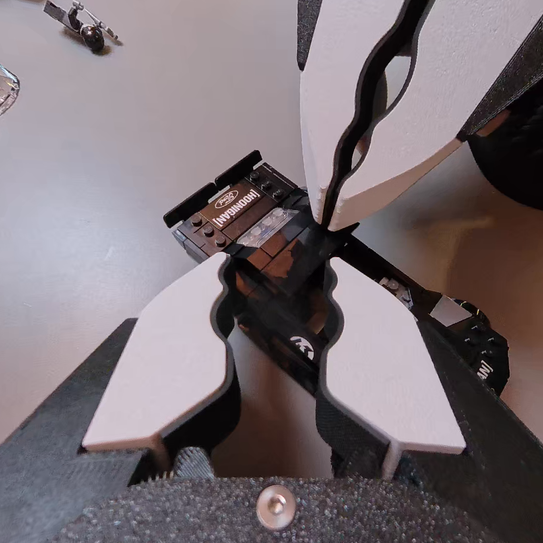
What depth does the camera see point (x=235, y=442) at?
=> Somewhere near 13.7 centimetres.
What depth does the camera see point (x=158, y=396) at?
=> Somewhere near 7.0 centimetres.
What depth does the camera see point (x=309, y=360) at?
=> Somewhere near 13.5 centimetres.
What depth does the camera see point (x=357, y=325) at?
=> Somewhere near 8.9 centimetres.
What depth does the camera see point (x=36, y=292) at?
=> Somewhere near 16.1 centimetres.
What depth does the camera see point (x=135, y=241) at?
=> Somewhere near 17.9 centimetres.
